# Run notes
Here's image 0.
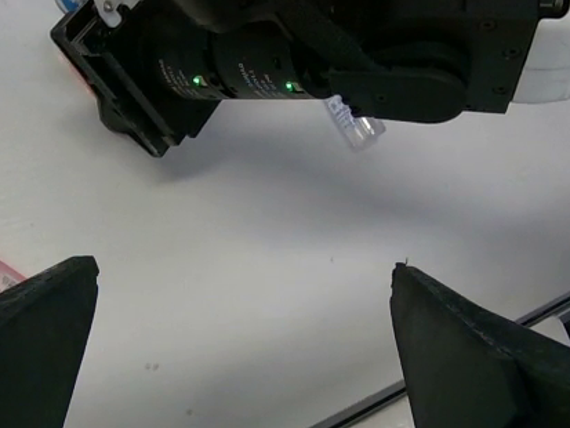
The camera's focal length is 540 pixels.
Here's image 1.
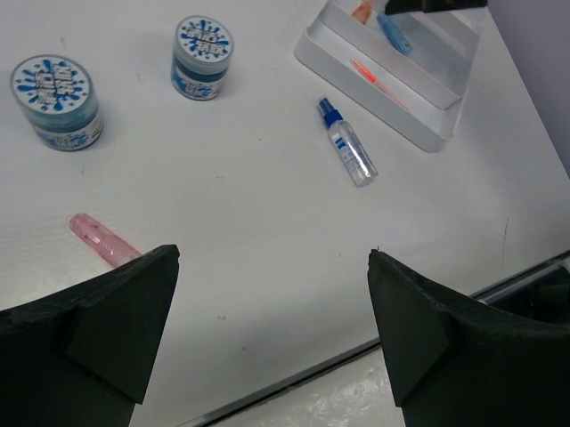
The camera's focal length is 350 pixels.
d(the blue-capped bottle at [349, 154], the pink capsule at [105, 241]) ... 30.9 cm
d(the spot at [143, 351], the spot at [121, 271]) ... 2.8 cm
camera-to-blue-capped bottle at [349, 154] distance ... 46.5 cm
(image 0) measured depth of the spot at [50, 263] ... 35.8 cm
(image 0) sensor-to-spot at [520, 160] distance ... 56.0 cm
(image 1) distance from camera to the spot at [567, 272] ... 58.0 cm
